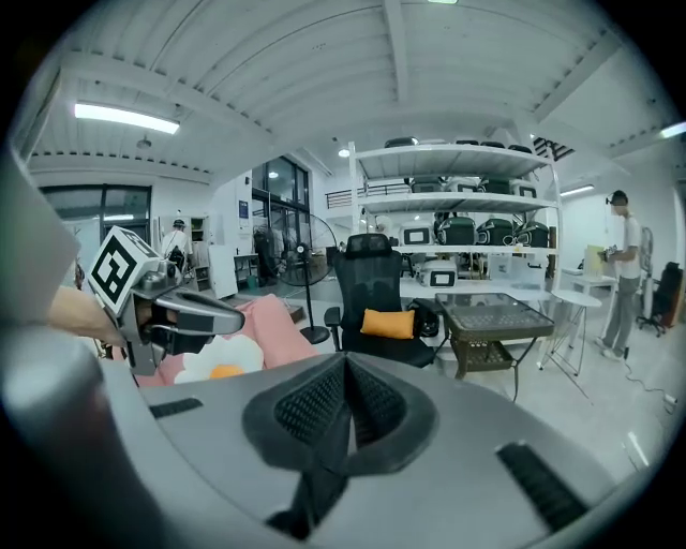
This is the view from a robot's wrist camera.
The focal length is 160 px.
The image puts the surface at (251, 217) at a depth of 3.93 m.
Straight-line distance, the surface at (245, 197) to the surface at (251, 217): 0.54 m.
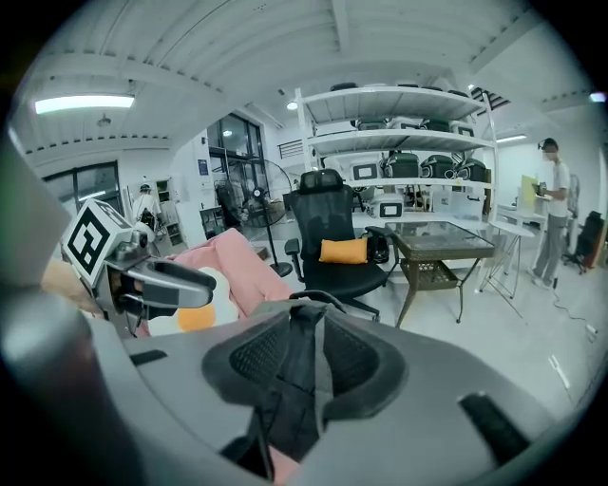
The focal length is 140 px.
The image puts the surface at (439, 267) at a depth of 0.98 m.
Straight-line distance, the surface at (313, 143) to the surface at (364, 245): 0.99 m.
